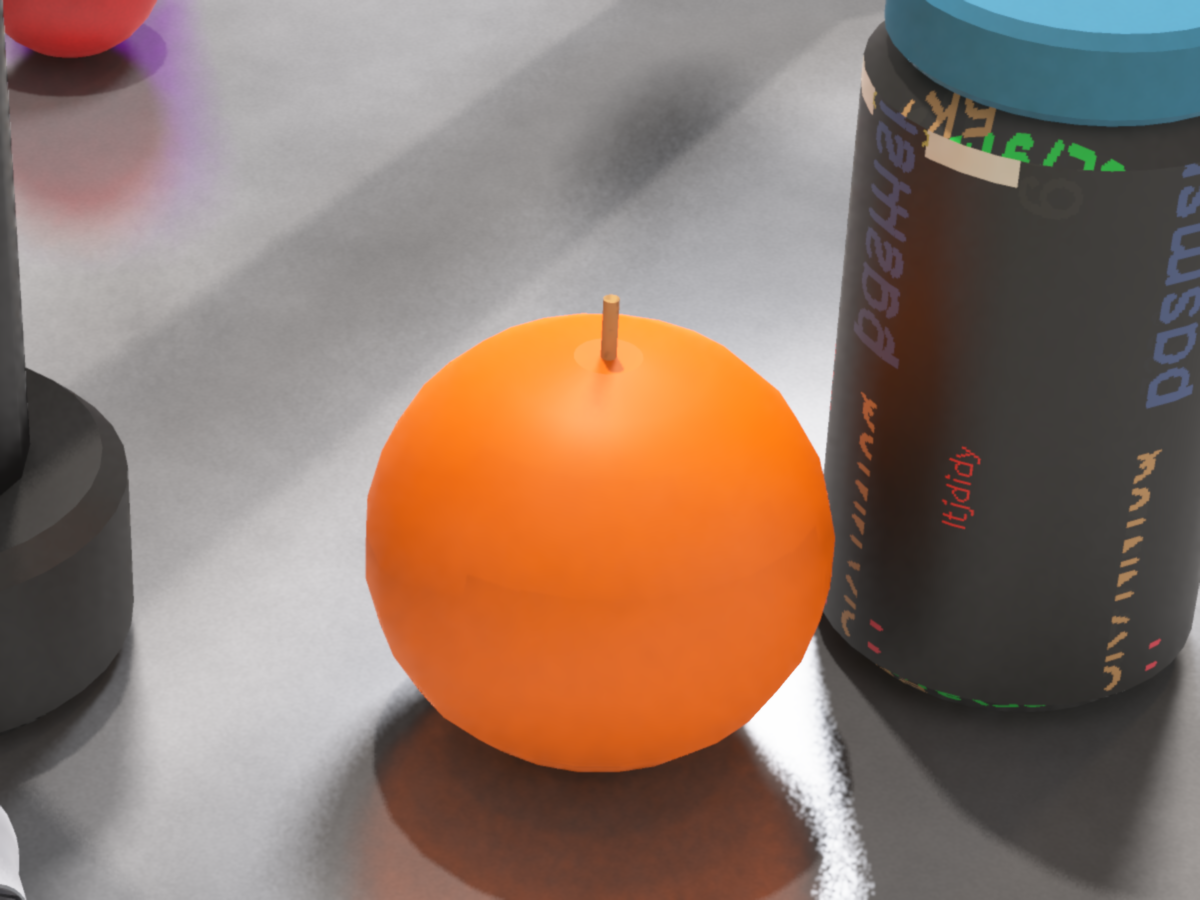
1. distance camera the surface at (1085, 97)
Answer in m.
about 0.473 m
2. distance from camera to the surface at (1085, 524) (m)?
about 0.511 m
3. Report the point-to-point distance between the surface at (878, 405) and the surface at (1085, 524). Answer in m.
about 0.038 m
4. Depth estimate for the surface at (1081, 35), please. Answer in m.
about 0.470 m
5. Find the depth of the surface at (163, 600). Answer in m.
about 0.555 m
